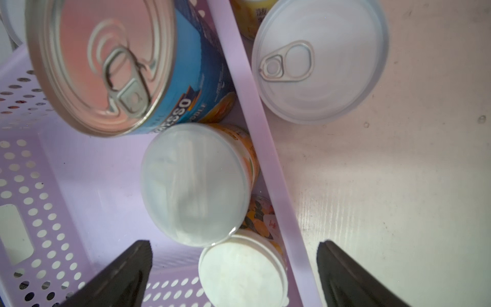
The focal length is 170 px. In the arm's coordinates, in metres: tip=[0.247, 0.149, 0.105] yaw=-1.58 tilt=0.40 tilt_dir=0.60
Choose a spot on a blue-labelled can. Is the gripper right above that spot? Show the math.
Blue-labelled can: pixel (128, 60)
Going straight down, the gripper lands at: (250, 217)
Offset right in the picture ≈ -0.049 m
Offset up in the picture ≈ 0.092 m
Picture right, in the arm's axes = (cos(yaw), sin(yaw)) = (cos(-1.58), sin(-1.58)) = (-0.009, -1.000)
Picture up, in the arm's axes = (-sin(yaw), cos(yaw)) = (1.000, -0.009)
Move = offset right · picture right + offset up · picture up = -0.049 · (-0.009, -1.000) + 0.092 · (1.000, -0.009) = (0.092, 0.048) m
Goal = tip + move = (0.247, 0.149) + (0.092, 0.048) = (0.339, 0.197) m
Distance to move = √(0.092² + 0.048²) = 0.104 m
Lined up (within 0.02 m)? 0.104 ≥ 0.02, so no
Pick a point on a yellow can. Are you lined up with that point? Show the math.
Yellow can: pixel (251, 11)
Going straight down, the gripper lands at: (250, 217)
Offset right in the picture ≈ -0.001 m
Offset up in the picture ≈ 0.136 m
Picture right, in the arm's axes = (cos(yaw), sin(yaw)) = (cos(-1.58), sin(-1.58)) = (-0.009, -1.000)
Picture up, in the arm's axes = (-sin(yaw), cos(yaw)) = (1.000, -0.009)
Move = offset right · picture right + offset up · picture up = -0.001 · (-0.009, -1.000) + 0.136 · (1.000, -0.009) = (0.136, 0.000) m
Goal = tip + move = (0.247, 0.149) + (0.136, 0.000) = (0.383, 0.149) m
Distance to move = √(0.136² + 0.000²) = 0.136 m
Lined up (within 0.02 m)? 0.136 ≥ 0.02, so no
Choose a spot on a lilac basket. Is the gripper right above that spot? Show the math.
Lilac basket: pixel (70, 175)
Going straight down, the gripper lands at: (250, 217)
Offset right in the picture ≈ -0.283 m
Offset up in the picture ≈ -0.005 m (as if seen from straight overhead; perspective puts the point's pixel above the landing spot)
Picture right, in the arm's axes = (cos(yaw), sin(yaw)) = (cos(-1.58), sin(-1.58)) = (-0.009, -1.000)
Picture up, in the arm's axes = (-sin(yaw), cos(yaw)) = (1.000, -0.009)
Move = offset right · picture right + offset up · picture up = -0.283 · (-0.009, -1.000) + (-0.005) · (1.000, -0.009) = (-0.002, 0.283) m
Goal = tip + move = (0.247, 0.149) + (-0.002, 0.283) = (0.245, 0.432) m
Distance to move = √((-0.002)² + 0.283²) = 0.283 m
Lined up (within 0.02 m)? 0.283 ≥ 0.02, so no
